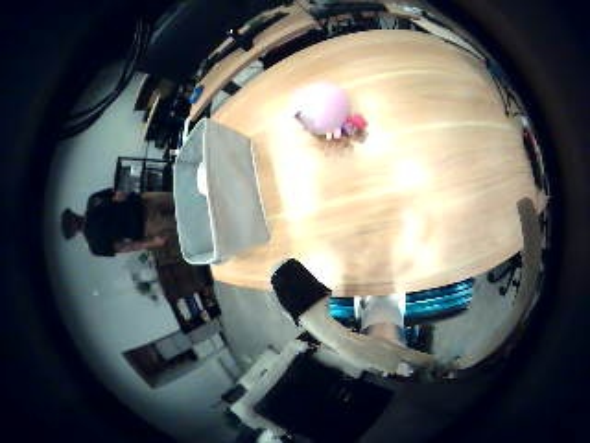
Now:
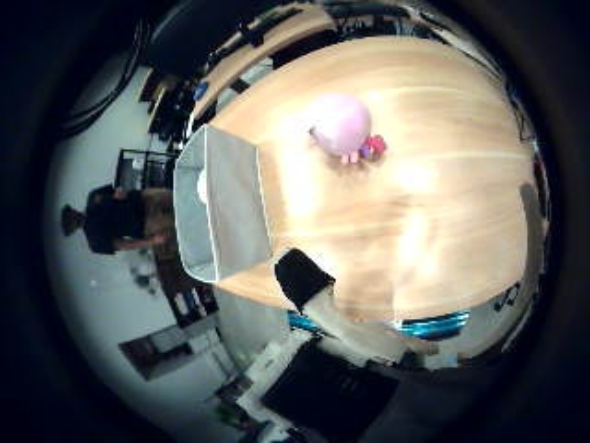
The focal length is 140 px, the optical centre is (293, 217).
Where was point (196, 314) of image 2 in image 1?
[199, 319]
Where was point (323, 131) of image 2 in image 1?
[307, 114]
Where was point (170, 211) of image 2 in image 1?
[169, 211]
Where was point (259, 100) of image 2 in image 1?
[251, 97]
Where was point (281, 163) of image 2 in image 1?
[273, 150]
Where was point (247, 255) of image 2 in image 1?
[245, 239]
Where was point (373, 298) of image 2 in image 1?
[370, 272]
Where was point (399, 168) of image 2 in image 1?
[381, 143]
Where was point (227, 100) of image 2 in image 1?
[221, 101]
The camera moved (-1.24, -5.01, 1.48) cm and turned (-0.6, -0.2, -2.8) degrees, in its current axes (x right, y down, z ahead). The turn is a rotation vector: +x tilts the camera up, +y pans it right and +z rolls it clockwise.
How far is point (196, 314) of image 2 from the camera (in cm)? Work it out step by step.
Match in image 1: (199, 319)
Lens distortion: too large to triangulate
Estimated depth ≈ 176.3 cm
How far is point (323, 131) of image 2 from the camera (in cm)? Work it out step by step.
Match in image 1: (307, 114)
Lens distortion: too large to triangulate
Estimated depth ≈ 19.2 cm
